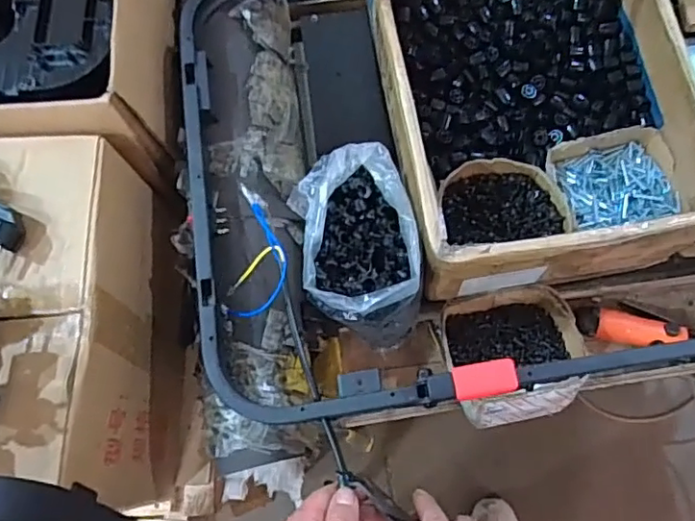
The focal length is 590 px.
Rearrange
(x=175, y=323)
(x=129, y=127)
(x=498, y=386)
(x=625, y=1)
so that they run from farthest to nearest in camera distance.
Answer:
(x=625, y=1) > (x=175, y=323) > (x=129, y=127) > (x=498, y=386)

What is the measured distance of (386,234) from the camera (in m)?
0.640

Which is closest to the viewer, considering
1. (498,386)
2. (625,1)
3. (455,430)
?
(498,386)

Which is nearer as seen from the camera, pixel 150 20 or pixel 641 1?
pixel 150 20

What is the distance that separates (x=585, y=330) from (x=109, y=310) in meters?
0.569

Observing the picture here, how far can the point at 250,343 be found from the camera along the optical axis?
0.581 meters

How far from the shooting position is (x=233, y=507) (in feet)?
3.085

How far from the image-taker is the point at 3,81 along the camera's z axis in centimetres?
63.2

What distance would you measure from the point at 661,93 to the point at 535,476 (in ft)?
2.955

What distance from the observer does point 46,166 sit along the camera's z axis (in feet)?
1.886

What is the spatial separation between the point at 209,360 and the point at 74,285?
0.136 m

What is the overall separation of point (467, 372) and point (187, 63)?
423 millimetres

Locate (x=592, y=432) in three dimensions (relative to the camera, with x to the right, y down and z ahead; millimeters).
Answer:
(561, 392, 1314)

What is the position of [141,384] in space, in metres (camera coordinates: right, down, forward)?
(-0.210, 0.128, 0.634)

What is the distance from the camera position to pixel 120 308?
1.910 feet

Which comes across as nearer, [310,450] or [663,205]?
[310,450]

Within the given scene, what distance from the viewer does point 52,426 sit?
19.86 inches

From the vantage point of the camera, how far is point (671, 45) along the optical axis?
68.1 cm

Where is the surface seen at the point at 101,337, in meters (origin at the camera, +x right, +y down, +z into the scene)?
(-0.215, 0.068, 0.544)

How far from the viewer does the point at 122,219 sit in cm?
60.5

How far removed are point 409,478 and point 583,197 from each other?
840 millimetres

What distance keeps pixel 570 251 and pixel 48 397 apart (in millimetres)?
507

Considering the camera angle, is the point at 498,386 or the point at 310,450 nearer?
the point at 498,386
